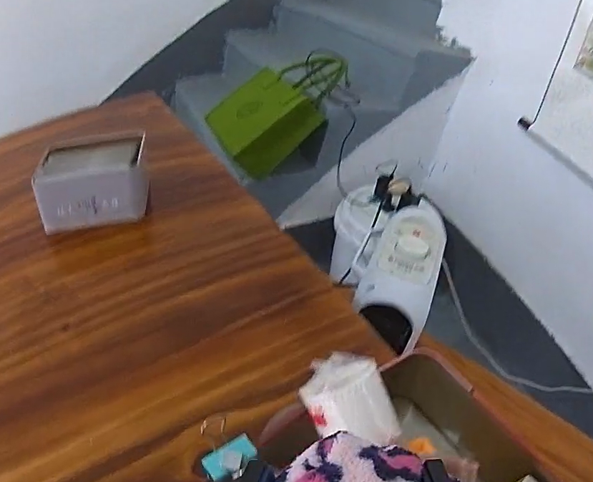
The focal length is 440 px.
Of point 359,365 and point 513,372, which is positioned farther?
point 513,372

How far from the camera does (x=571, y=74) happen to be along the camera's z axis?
2.901ft

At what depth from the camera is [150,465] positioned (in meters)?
0.230

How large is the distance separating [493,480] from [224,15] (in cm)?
190.6

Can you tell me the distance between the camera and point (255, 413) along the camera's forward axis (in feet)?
0.870

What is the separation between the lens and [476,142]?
4.042 feet

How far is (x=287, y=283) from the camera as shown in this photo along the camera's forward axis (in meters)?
0.360

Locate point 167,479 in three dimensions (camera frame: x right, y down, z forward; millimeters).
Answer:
(-80, 134, 224)

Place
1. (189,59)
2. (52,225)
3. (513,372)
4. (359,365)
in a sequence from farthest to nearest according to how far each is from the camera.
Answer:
(189,59) > (513,372) > (52,225) > (359,365)

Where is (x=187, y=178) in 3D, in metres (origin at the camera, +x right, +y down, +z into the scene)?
(-0.120, -0.073, 0.478)

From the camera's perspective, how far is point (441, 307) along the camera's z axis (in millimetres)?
1391

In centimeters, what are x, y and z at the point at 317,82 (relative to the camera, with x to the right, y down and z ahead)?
(4.7, -45.1, 118.6)

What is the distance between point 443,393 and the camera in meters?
0.243

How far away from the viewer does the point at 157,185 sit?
46.3 centimetres

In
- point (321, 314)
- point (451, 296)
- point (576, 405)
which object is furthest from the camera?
point (451, 296)

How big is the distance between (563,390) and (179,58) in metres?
1.852

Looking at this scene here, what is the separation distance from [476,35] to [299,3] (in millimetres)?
808

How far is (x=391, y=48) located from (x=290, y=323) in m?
1.112

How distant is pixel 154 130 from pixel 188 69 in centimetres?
138.9

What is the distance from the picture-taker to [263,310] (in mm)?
334

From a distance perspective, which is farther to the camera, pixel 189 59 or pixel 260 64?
pixel 189 59

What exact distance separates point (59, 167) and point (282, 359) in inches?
11.07

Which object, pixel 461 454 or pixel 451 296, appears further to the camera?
pixel 451 296
